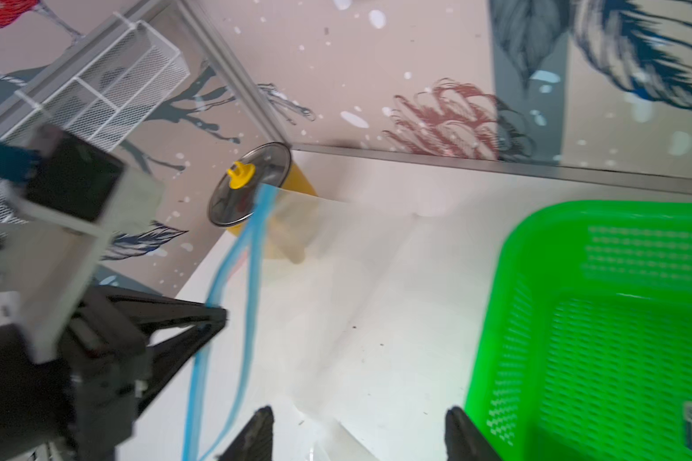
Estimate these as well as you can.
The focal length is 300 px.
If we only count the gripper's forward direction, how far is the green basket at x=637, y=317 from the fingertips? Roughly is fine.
169 mm.
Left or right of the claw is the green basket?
Right.
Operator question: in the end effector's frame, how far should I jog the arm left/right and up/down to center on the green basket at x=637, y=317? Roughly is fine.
Right by 265 mm / down by 91 mm.
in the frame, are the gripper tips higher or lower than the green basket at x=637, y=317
Lower.
